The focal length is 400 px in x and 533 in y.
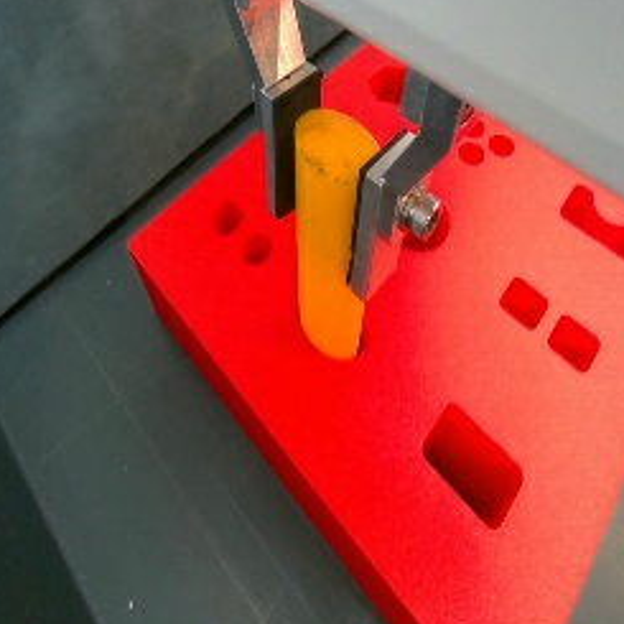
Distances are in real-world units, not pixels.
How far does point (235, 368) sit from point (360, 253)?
8.5cm

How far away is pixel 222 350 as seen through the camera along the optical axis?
0.189 metres

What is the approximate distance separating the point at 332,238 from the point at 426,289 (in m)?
0.082

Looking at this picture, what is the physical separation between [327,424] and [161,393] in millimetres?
113

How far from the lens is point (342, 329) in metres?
0.170

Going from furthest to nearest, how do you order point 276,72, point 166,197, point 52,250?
point 166,197, point 52,250, point 276,72

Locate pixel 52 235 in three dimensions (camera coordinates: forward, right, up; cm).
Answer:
(26.5, -17.7, 3.9)

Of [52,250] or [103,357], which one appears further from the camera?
[52,250]

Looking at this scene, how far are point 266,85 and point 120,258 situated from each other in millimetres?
196

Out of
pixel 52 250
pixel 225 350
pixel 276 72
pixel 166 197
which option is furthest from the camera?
pixel 166 197

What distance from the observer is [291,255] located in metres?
0.212

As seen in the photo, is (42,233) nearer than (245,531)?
No

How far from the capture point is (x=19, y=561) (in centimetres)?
17.2

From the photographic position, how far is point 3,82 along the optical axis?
0.247m

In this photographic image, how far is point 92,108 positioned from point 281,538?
24.8cm

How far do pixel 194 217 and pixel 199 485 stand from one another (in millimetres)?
111

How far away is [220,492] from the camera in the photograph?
0.208m

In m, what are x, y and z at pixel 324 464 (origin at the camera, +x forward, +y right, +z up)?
(0.165, 0.005, -0.047)

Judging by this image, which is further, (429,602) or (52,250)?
(52,250)

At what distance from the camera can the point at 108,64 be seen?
0.909 ft

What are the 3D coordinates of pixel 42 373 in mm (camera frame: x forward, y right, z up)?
(241, -167, -28)

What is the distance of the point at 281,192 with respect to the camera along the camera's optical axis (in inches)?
5.71

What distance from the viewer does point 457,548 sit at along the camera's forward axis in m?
0.150
